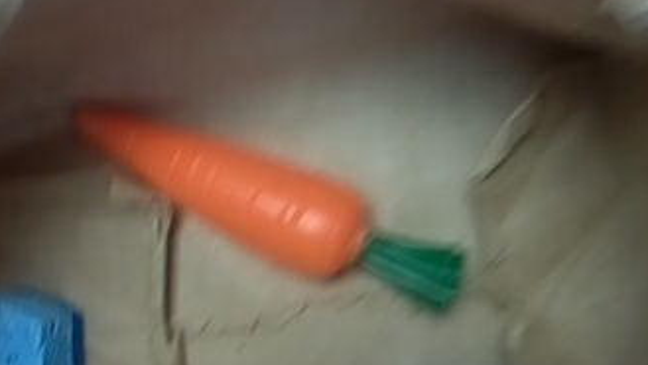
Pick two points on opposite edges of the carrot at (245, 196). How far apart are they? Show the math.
Actual span ≈ 13.0 cm
Edge pixels: (76, 129), (457, 282)
Apparent span = √((457 − 76)² + (282 − 129)²) = 411 px
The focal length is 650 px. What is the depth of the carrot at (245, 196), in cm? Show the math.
Depth = focal length × actual span / apparent span = 650 × 13.0 / 411 = 20.6 cm
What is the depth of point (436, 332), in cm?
21.3
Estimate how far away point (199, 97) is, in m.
0.211
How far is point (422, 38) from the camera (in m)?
0.211
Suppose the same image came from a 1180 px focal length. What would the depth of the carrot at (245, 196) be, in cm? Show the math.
Depth = focal length × actual span / apparent span = 1180 × 13.0 / 411 = 37.3 cm
